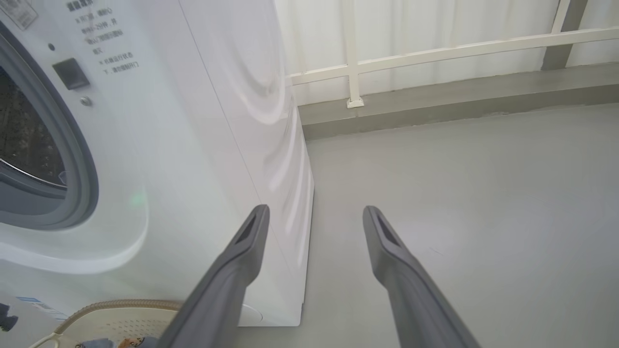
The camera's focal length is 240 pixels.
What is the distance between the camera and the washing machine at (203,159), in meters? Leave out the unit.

0.211

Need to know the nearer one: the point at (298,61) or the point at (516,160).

point at (516,160)

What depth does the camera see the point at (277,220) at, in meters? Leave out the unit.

0.365

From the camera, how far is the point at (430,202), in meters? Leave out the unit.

0.638

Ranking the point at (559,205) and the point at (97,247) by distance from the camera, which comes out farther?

point at (559,205)

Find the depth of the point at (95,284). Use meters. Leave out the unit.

0.380

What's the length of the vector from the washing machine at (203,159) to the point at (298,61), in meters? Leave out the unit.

0.983

